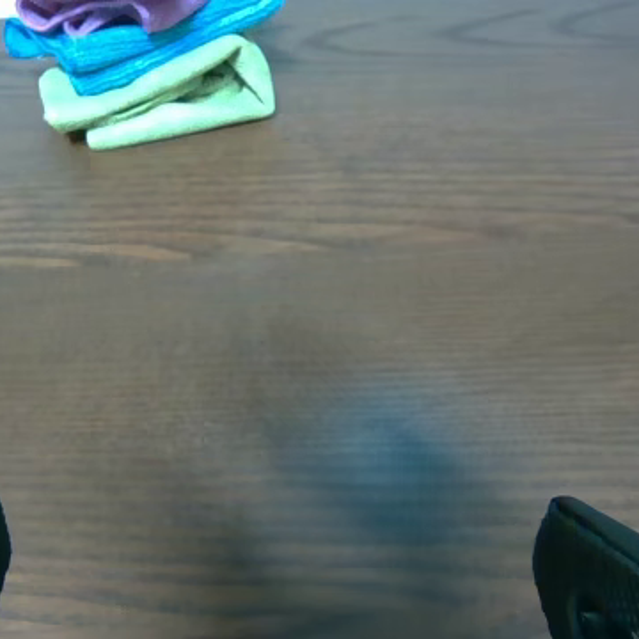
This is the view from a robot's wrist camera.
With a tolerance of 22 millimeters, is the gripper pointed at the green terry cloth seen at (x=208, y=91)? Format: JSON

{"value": false}

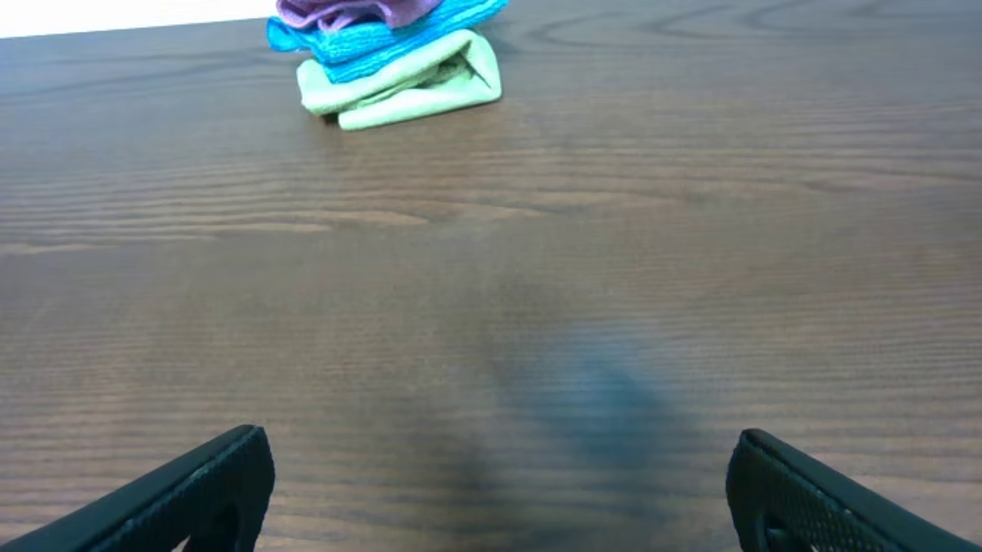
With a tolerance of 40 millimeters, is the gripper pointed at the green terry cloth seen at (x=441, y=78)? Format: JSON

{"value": false}

